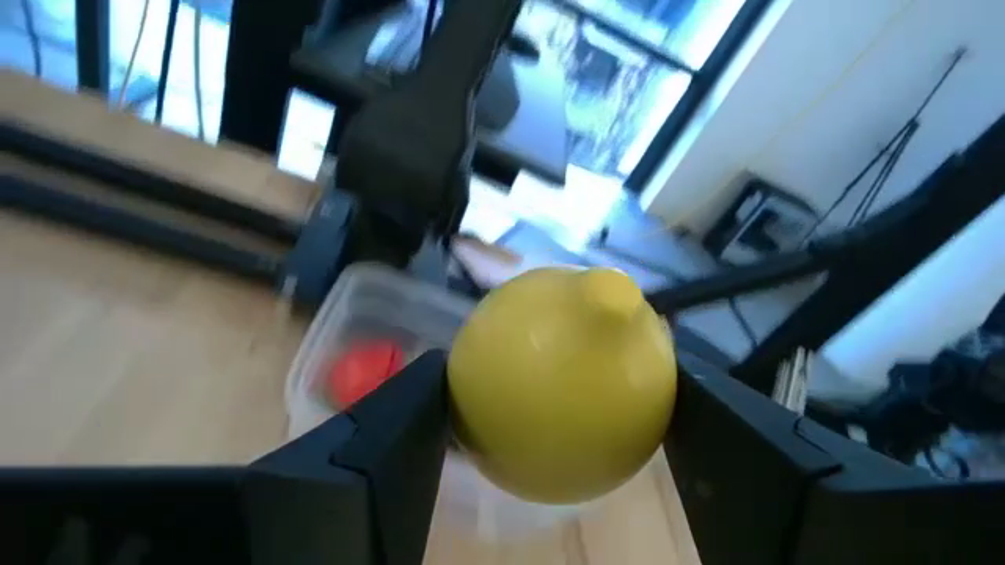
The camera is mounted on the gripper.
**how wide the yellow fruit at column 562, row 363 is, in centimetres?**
4.1 centimetres

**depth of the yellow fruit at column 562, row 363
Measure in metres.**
0.085 metres

